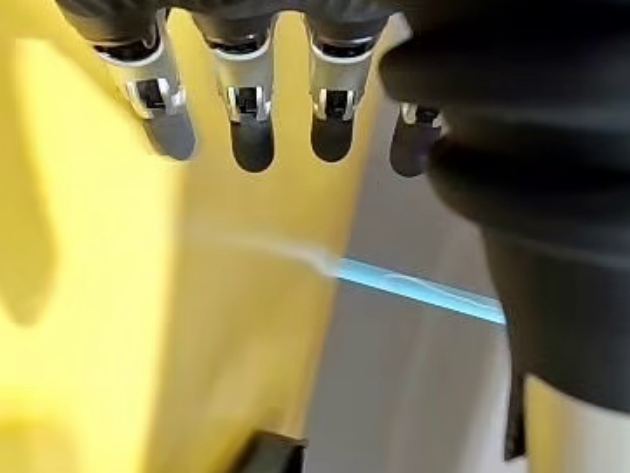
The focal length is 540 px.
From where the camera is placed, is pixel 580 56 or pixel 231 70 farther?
pixel 231 70

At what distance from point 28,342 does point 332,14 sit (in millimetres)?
146

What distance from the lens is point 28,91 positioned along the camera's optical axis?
0.16 m

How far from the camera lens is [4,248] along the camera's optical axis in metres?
0.16

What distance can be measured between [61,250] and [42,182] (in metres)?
0.03

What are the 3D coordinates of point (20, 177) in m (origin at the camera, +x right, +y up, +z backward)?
(-0.090, 0.018, -0.163)

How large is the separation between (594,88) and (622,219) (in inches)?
0.50

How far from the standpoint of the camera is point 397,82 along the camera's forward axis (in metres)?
0.07

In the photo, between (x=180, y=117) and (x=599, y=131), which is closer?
(x=599, y=131)

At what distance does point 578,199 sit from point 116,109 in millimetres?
182

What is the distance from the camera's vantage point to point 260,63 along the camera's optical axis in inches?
6.06

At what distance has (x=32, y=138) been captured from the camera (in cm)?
16.4

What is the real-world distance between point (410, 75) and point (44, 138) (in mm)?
143

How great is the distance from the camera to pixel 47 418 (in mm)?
200

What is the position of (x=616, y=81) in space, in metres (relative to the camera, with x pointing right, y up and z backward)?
(0.025, 0.013, -0.049)

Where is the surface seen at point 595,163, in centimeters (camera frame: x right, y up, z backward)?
(2.7, 0.7, -5.5)

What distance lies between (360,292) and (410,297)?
7.0cm

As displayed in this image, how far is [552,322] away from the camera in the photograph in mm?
65

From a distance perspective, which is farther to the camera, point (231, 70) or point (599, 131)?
point (231, 70)

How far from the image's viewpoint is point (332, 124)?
186mm

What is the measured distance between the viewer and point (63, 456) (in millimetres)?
215
